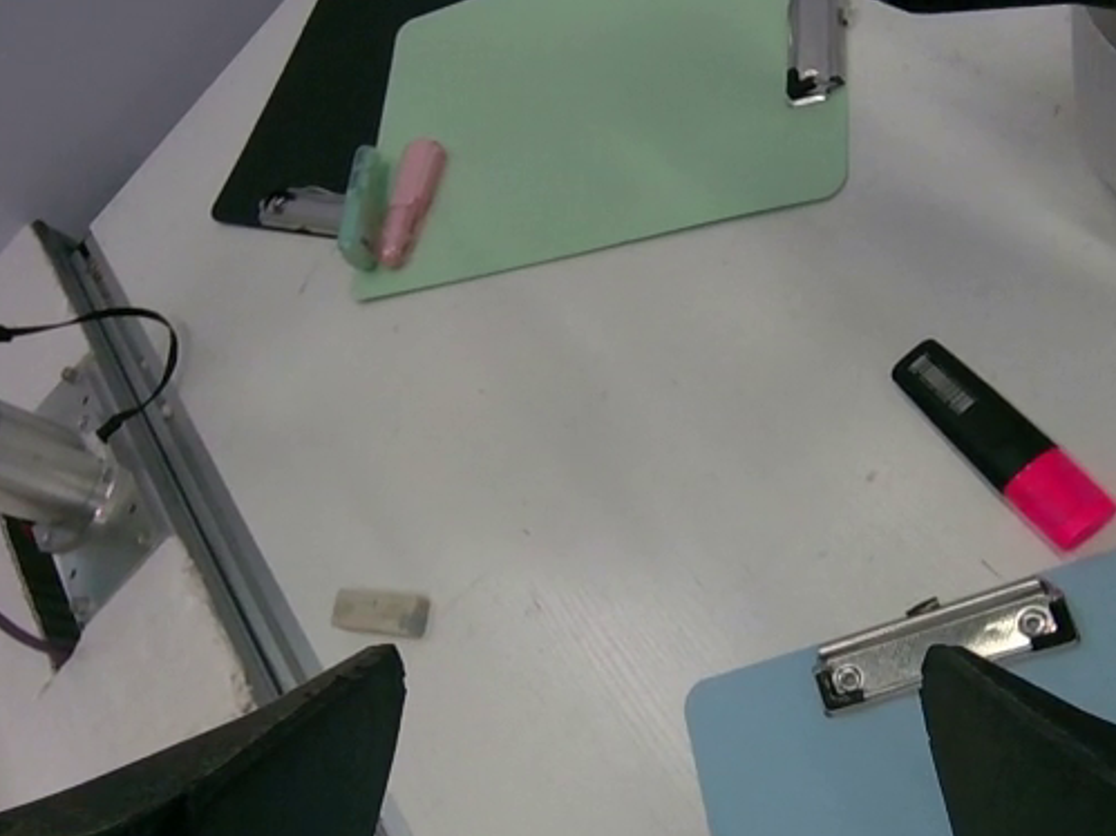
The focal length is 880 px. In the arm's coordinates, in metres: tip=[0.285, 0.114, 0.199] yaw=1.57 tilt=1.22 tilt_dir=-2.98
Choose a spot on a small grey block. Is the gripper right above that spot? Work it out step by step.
Small grey block: pixel (363, 609)
Where the gripper would land: (891, 765)
Gap right in the image ≈ -0.259 m
Gap up in the image ≈ 0.089 m
Image right, in the arm's axes = (cos(yaw), sin(yaw)) = (cos(1.57), sin(1.57)) = (0.001, 1.000)
Image up, in the arm's axes = (-sin(yaw), cos(yaw)) = (-1.000, 0.001)
Move = gap right × image right + gap up × image up = -0.259 × (0.001, 1.000) + 0.089 × (-1.000, 0.001) = (-0.089, -0.259) m
Goal = tip + move = (0.285, 0.114) + (-0.089, -0.259) = (0.196, -0.145) m
Distance to move = √((-0.089)² + (-0.259)²) = 0.274 m
Lined up (within 0.02 m)? 0.274 ≥ 0.02, so no
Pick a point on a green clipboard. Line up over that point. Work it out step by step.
Green clipboard: pixel (602, 117)
Where the gripper would land: (891, 765)
Gap right in the image ≈ -0.126 m
Gap up in the image ≈ 0.362 m
Image right, in the arm's axes = (cos(yaw), sin(yaw)) = (cos(1.57), sin(1.57)) = (0.001, 1.000)
Image up, in the arm's axes = (-sin(yaw), cos(yaw)) = (-1.000, 0.001)
Move = gap right × image right + gap up × image up = -0.126 × (0.001, 1.000) + 0.362 × (-1.000, 0.001) = (-0.362, -0.126) m
Goal = tip + move = (0.285, 0.114) + (-0.362, -0.126) = (-0.077, -0.012) m
Distance to move = √((-0.362)² + (-0.126)²) = 0.383 m
Lined up before the move (within 0.02 m)? 0.383 ≥ 0.02, so no
